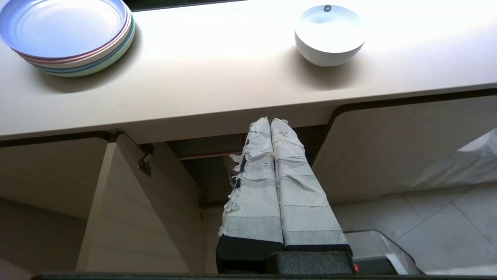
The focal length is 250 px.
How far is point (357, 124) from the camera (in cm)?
50.2
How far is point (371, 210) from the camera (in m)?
1.210
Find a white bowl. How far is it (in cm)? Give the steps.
Pixel: (328, 30)
Edge pixels: (295, 40), (363, 30)
Apparent size = √((363 − 295)² + (40 − 30)²) = 69 px
Real size ≈ 11.4 cm
Distance = focal length × real size ÷ apparent size = 250 × 11.4 ÷ 69 = 41.3 cm
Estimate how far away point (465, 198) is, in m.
1.215
